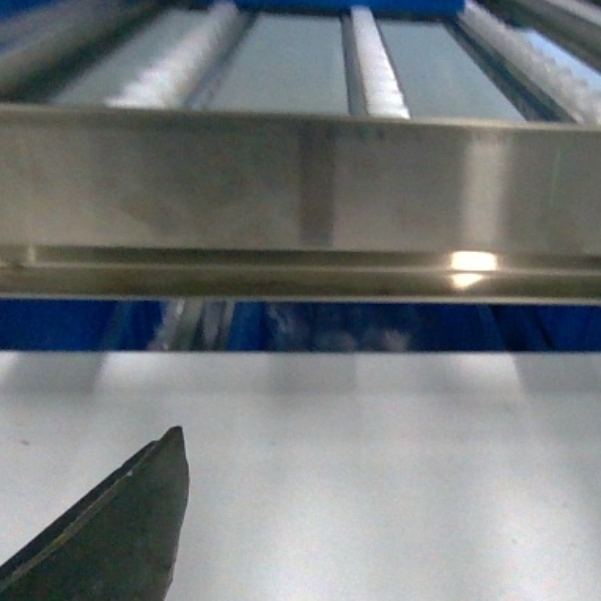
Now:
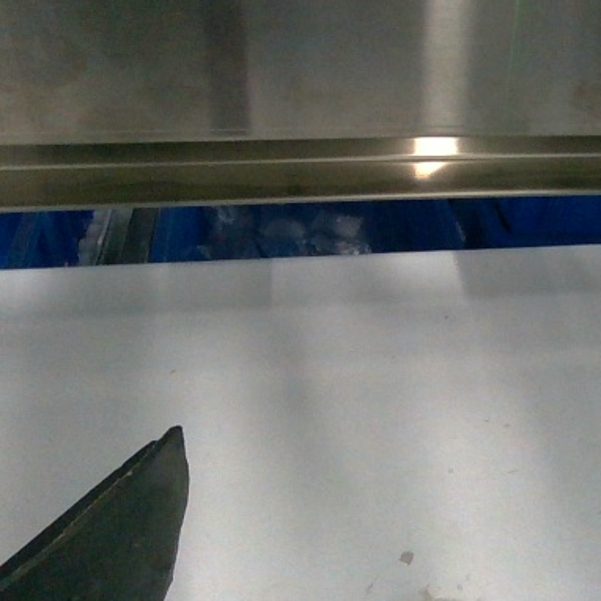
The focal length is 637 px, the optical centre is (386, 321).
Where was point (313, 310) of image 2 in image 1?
[391, 398]
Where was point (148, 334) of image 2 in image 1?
[250, 411]
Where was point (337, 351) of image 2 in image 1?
[412, 433]
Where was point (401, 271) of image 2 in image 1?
[467, 367]
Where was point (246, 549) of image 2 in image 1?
[335, 598]
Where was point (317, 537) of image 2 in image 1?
[397, 591]
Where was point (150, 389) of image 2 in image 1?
[252, 457]
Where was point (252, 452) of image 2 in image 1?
[340, 515]
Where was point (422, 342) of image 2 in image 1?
[486, 429]
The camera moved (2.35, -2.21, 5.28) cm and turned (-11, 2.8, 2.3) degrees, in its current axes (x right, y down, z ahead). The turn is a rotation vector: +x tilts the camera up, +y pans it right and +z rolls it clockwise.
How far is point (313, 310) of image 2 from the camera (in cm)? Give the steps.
Same point in image 1: (391, 398)
Lens distortion: small
Corrected for the turn = (391, 398) rotated by (11, -2.8, -2.3) degrees = (360, 276)
Disparity in x = 360 - 313 = 47 px
Pixels from centre = 360 - 386 = -26 px
Depth = (focal length * move right - pixels from centre * move ahead) / disparity = (637 * 2.35 - (-26) * 5.28) / 47 = (1496.95 - (-137.28)) / 47 = 1634.23 / 47 = 34.8 cm
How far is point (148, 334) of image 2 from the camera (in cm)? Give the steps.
Same point in image 1: (250, 411)
Lens distortion: small
Corrected for the turn = (250, 411) rotated by (11, -2.8, -2.3) degrees = (220, 294)
Disparity in x = 220 - 148 = 72 px
Pixels from centre = 220 - 386 = -166 px
Depth = (focal length * move right - pixels from centre * move ahead) / disparity = (637 * 2.35 - (-166) * 5.28) / 72 = (1496.95 - (-876.48)) / 72 = 2373.43 / 72 = 33.0 cm
